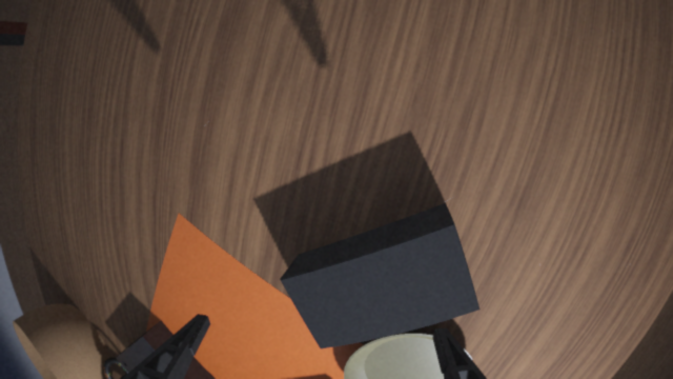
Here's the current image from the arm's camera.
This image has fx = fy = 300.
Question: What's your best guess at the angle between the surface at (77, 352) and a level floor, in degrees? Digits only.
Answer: 81

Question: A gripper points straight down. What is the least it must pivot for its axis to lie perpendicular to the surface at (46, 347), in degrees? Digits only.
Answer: 89

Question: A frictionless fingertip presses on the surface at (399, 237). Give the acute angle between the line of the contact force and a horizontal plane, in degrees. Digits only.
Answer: 1

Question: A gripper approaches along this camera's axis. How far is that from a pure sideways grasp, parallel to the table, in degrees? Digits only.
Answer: 71

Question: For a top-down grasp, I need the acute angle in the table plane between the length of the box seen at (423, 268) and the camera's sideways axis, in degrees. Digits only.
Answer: 24

